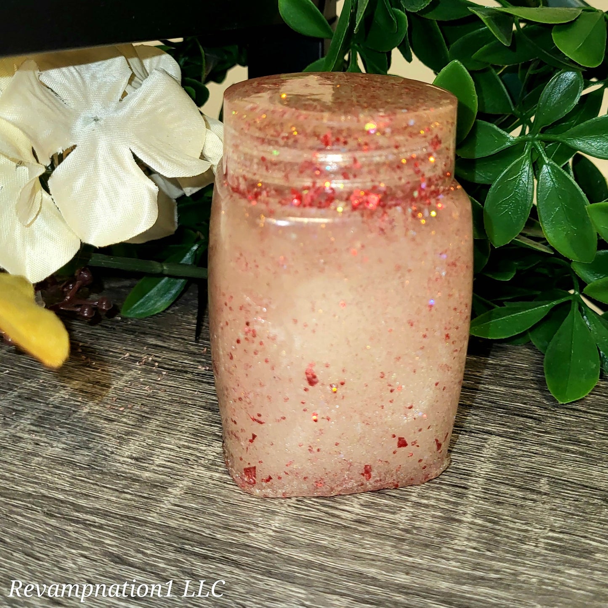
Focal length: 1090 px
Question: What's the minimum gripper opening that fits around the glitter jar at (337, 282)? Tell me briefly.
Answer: roughly 57mm

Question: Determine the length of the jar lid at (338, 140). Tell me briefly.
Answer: 48mm.

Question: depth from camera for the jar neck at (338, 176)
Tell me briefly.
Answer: Close to 227mm.

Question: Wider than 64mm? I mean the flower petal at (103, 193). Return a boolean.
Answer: false

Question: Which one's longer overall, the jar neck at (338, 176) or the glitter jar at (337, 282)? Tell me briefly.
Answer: In real life, the glitter jar.

